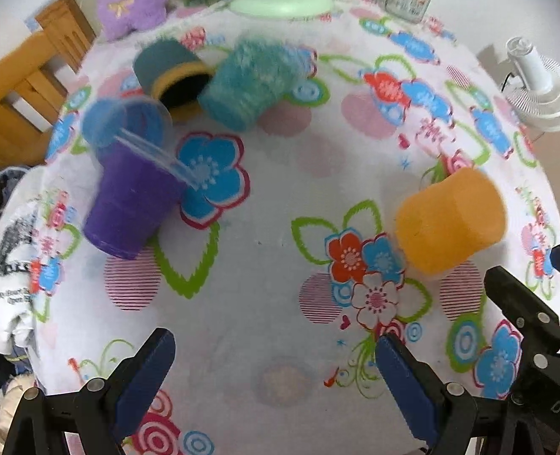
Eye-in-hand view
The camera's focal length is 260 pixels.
How far back from the lens is the spot at 381,247?
Answer: 201 mm
Camera-to-spot at 295,275 range?
Answer: 193 mm
Estimate the camera's range to the spot at 268,186.
Answer: 214 mm
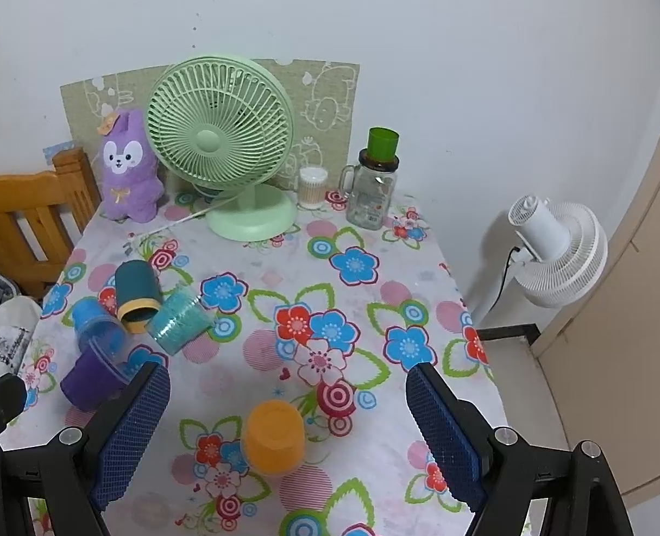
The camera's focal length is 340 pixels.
How far back from the lens is the spot at 224,390?
Answer: 384 mm
Camera-to-spot at 193,317 range?
Answer: 393 mm
Estimate the camera's range to the spot at 61,260.
Answer: 699 mm
